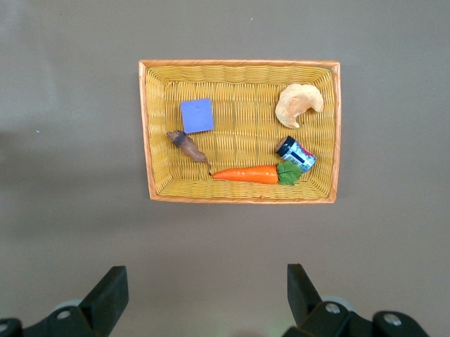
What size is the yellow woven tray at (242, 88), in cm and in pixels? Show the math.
Actual size ≈ 39.5 cm
Opposite edges: (143, 131), (339, 131)
Size in pixels = 339 - 143 = 196 px
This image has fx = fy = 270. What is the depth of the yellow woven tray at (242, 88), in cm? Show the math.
Distance from the camera = focal length × actual size / size in pixels = 270 × 39.5 / 196 = 54.4 cm
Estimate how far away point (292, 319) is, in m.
0.666
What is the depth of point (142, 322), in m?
0.679
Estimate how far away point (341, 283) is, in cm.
65.1
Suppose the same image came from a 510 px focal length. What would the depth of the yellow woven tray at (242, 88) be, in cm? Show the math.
Distance from the camera = focal length × actual size / size in pixels = 510 × 39.5 / 196 = 102.8 cm
